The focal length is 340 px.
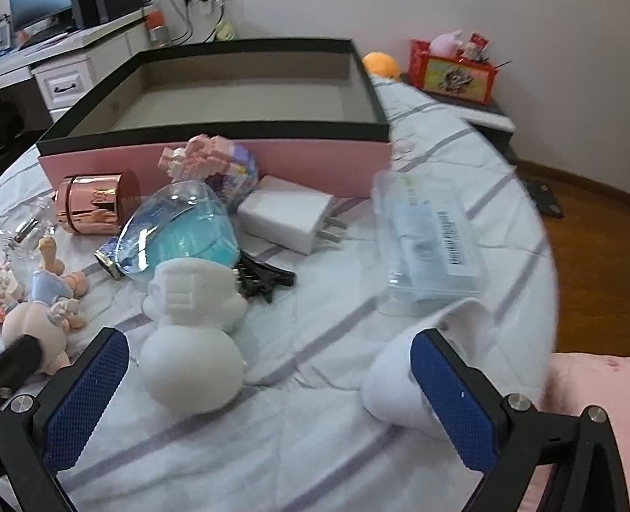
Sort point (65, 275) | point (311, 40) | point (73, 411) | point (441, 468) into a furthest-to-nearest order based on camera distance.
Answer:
point (311, 40), point (65, 275), point (441, 468), point (73, 411)

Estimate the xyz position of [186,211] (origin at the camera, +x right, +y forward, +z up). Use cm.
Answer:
(-7.8, 19.2, 2.7)

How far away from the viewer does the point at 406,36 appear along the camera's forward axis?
3.769ft

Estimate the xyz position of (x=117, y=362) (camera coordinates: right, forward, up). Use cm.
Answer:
(-6.4, 9.4, -3.7)

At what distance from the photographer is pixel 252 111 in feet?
1.047

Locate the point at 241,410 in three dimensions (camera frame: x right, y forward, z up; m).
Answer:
(-0.032, 0.142, -0.072)

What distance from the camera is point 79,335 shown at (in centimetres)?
15.6

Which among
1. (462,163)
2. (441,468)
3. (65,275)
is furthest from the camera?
(462,163)

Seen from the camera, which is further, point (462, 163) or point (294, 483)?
point (462, 163)

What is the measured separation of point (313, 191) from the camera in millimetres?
217

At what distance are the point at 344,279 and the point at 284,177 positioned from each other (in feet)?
0.274

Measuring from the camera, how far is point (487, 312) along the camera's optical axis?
0.130m

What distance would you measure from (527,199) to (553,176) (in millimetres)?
1747

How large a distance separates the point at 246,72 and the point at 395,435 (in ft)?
1.349

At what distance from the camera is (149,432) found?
12.9 cm

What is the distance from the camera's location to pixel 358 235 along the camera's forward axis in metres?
0.217

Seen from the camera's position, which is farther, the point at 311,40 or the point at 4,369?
the point at 311,40

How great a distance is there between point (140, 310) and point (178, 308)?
6.0 cm

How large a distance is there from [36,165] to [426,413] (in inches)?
15.90

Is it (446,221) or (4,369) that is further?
(446,221)

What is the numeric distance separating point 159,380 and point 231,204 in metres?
0.126

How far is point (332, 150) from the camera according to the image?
0.694 feet

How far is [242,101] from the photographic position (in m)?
0.337
